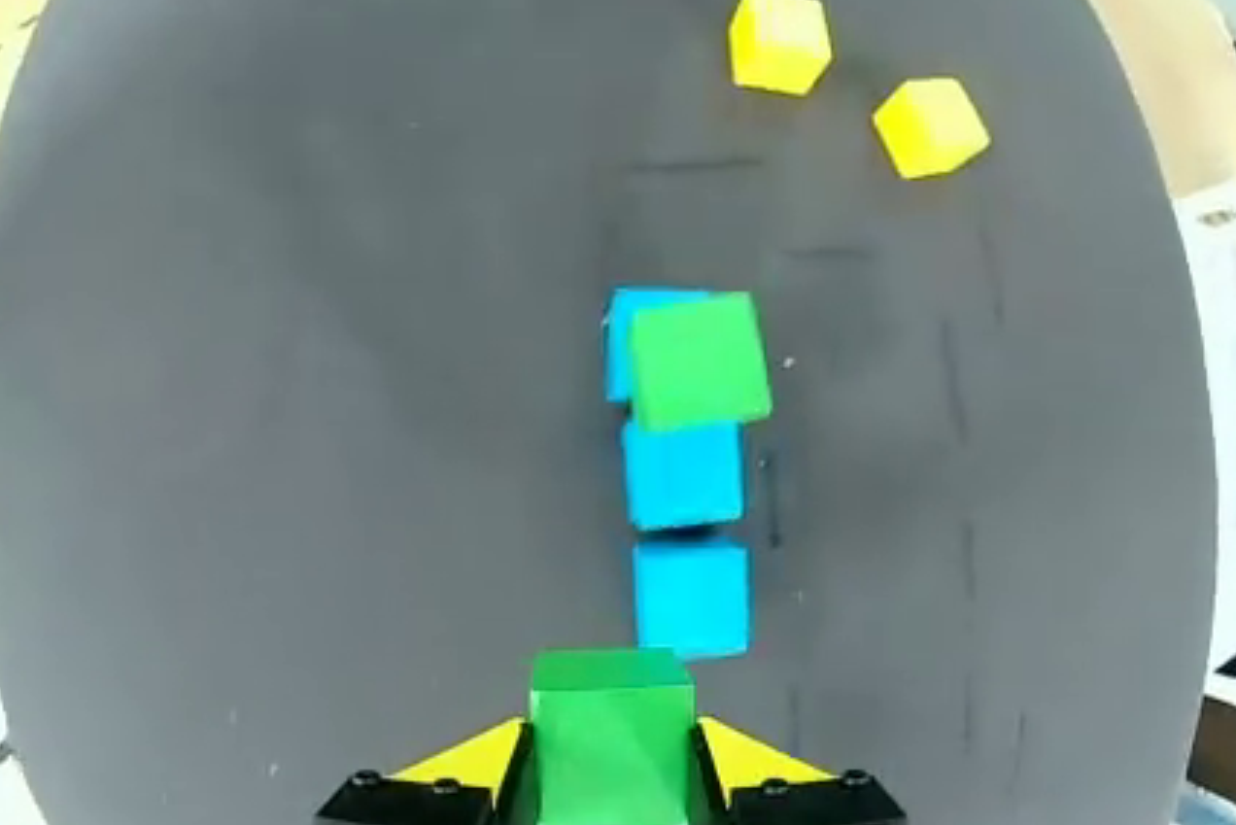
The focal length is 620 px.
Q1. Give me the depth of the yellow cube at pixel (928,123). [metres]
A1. 0.176 m.

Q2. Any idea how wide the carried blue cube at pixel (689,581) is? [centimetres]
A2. 3.2 cm.

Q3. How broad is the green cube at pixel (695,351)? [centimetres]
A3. 3.2 cm.

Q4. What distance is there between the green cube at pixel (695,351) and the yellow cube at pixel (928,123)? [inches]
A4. 5.7 in.

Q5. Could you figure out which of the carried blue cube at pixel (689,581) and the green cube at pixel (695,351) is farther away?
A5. The carried blue cube.

